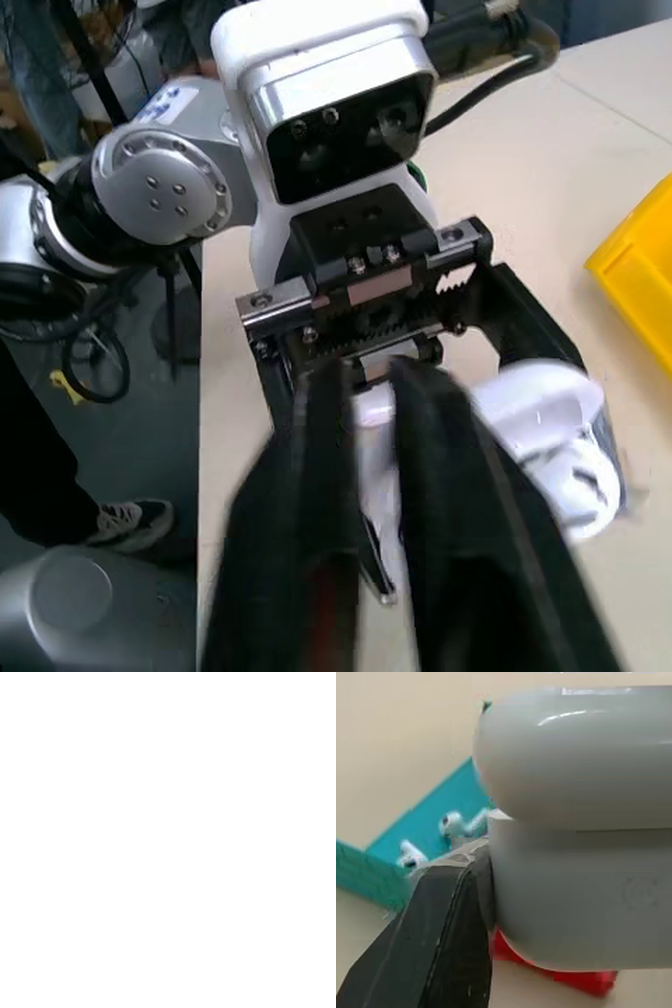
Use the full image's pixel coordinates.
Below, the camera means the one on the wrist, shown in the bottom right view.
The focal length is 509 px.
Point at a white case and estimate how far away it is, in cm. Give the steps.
Location: (639, 835)
Edges: (641, 686), (653, 967)
Span in the image = sqrt((653 - 641)**2 + (967 - 686)**2) = 281 px
Real span ~ 4.8 cm
Distance = focal length * real span / span in the image = 509 * 4.8 / 281 = 8.7 cm
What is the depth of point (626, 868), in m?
0.084
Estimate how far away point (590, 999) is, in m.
0.200
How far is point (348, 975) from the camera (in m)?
0.064
